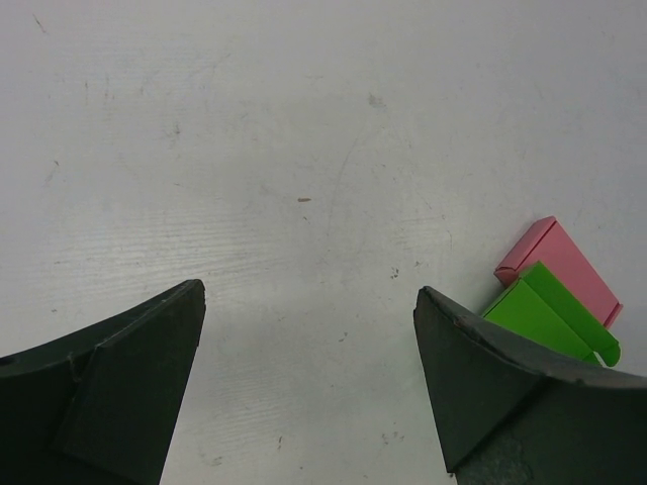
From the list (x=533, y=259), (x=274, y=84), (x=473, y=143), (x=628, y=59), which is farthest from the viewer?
(x=628, y=59)

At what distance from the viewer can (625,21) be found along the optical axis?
52.3 cm

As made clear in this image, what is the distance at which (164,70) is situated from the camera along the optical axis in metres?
0.34

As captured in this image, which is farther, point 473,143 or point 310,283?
point 473,143

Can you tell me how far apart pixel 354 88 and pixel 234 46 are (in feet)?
0.40

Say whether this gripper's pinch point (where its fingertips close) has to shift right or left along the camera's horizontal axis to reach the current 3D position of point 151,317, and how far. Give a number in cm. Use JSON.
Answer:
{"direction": "left", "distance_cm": 4.0}

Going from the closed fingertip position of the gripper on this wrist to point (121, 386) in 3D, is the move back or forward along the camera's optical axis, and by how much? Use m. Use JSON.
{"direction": "back", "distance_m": 0.060}

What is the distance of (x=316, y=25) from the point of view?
1.286ft

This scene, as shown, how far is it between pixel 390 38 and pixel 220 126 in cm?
20.7

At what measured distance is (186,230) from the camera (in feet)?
1.09

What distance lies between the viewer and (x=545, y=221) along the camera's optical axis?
1.361ft

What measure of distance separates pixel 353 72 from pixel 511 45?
0.21 meters

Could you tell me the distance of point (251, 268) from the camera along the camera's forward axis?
345 millimetres

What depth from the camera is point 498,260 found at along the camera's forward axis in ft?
1.38

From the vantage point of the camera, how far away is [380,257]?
382mm

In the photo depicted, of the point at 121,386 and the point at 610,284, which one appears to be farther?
the point at 610,284

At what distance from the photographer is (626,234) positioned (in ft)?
1.57

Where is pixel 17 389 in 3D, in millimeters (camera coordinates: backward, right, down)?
(-59, -46, 22)

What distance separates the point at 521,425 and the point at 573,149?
50.5cm

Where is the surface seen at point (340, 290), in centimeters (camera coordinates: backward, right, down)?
(-36.6, 1.7, 4.0)

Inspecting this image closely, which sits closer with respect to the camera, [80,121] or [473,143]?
[80,121]

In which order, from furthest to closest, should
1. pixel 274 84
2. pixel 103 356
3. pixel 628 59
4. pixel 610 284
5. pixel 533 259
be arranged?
pixel 628 59 > pixel 610 284 > pixel 533 259 > pixel 274 84 > pixel 103 356

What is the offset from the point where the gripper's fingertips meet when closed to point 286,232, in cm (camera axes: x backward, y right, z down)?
(-20.9, -2.6, -3.0)

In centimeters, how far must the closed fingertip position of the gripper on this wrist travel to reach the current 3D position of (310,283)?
21.0

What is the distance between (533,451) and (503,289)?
386mm

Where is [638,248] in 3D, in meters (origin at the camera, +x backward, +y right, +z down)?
(-0.482, 0.389, 0.001)
